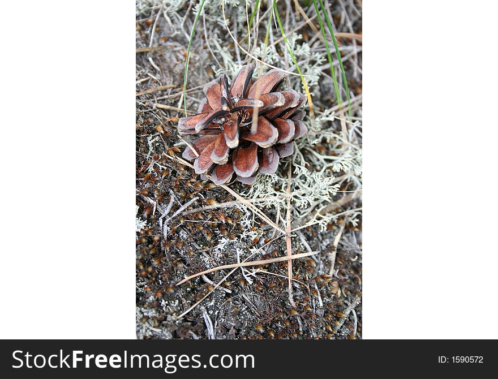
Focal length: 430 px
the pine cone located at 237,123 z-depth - 152 mm
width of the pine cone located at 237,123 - 44 mm
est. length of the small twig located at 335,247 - 22 mm
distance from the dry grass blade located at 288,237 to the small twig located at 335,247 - 19 mm
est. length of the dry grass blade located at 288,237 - 54 mm
